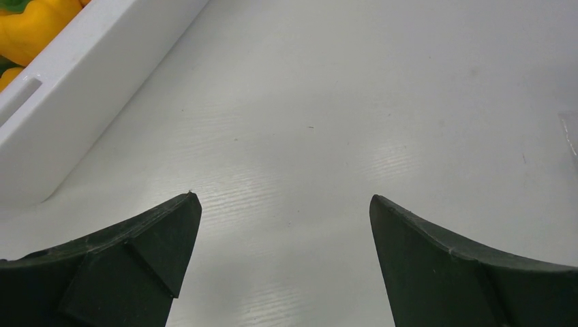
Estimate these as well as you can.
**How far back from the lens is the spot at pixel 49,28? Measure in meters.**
roughly 0.235 meters

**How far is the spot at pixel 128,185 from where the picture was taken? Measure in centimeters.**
roughly 31.0 centimeters

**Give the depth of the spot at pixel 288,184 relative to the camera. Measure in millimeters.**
roughly 343 millimeters

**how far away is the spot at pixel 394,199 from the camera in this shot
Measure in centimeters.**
roughly 36.3 centimeters

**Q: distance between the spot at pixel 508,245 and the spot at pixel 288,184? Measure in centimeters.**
roughly 29.7 centimeters

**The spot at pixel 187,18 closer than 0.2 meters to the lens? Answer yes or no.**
no

